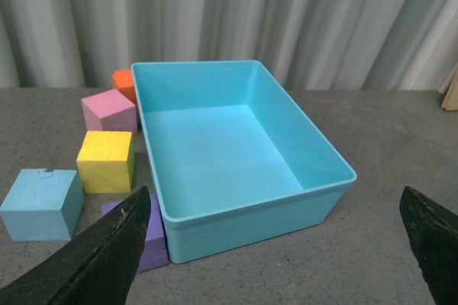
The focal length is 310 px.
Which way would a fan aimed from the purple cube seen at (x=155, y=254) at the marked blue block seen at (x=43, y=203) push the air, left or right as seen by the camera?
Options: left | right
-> left
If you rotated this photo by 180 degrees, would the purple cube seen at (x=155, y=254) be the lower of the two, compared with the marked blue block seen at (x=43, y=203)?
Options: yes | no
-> no
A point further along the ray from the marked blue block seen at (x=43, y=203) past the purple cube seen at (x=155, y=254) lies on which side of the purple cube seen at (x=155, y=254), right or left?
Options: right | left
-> right
